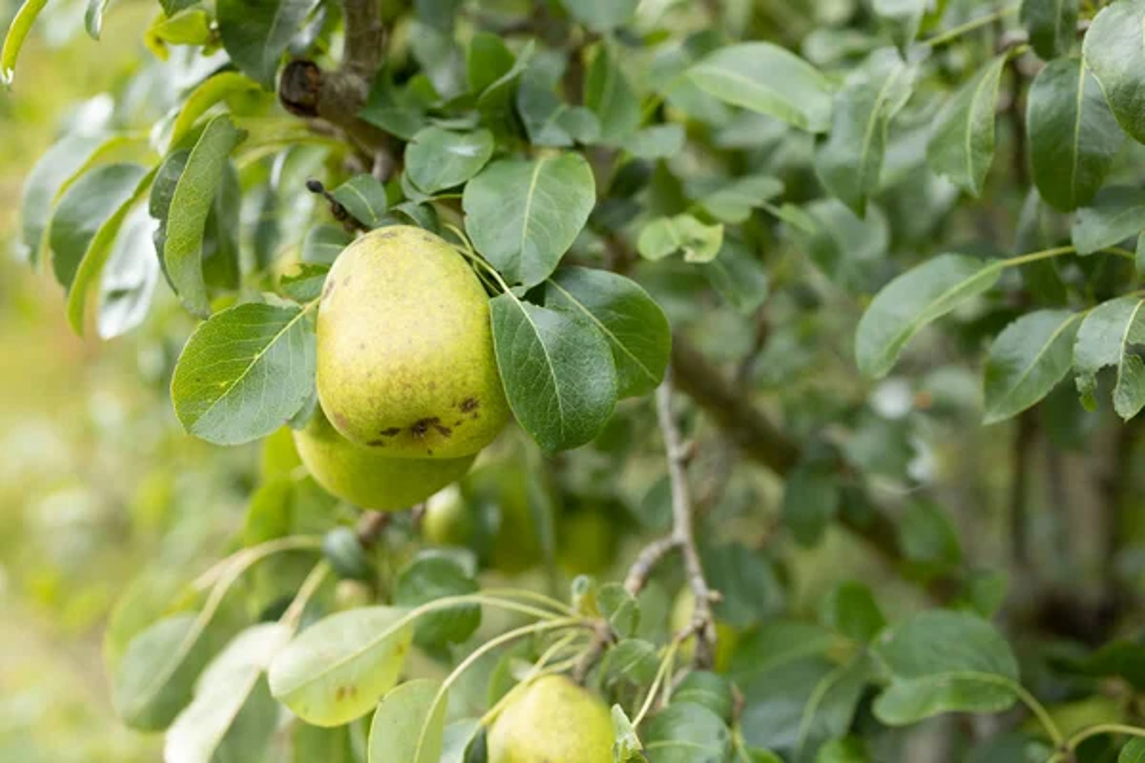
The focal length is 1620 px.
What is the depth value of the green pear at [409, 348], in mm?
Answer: 536 mm.
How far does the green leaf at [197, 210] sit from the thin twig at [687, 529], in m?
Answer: 0.254 m.
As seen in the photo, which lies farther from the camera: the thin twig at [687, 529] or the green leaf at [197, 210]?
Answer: The thin twig.
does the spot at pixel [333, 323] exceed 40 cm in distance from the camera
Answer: Yes.
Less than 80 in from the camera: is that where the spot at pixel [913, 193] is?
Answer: Yes.
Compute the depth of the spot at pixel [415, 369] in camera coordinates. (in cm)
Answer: 53.6 cm.
